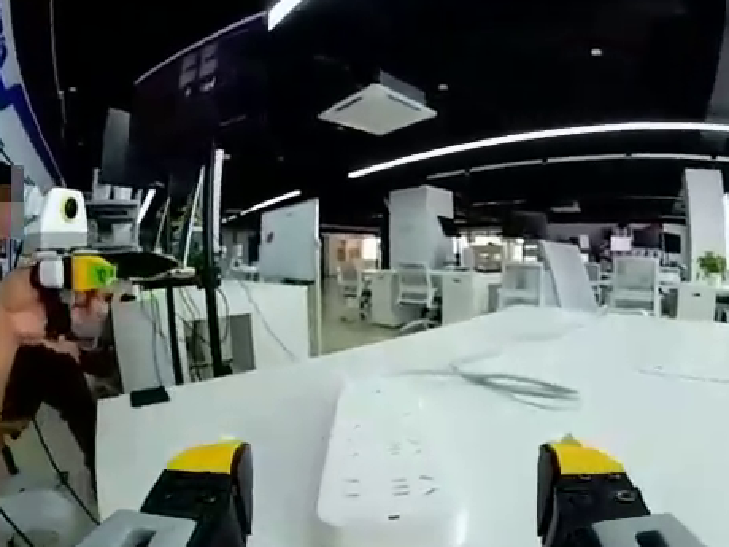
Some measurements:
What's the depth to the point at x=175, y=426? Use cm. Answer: The camera is 25.9cm from the point at x=175, y=426.
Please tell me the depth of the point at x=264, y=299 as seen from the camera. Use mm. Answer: The depth is 1878mm.
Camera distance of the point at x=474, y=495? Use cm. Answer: Depth: 17.3cm.
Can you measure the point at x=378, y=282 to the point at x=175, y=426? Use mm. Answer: 4203mm
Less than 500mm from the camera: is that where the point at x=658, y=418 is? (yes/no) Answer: Yes
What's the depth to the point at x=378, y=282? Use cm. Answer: That's 444.5cm.
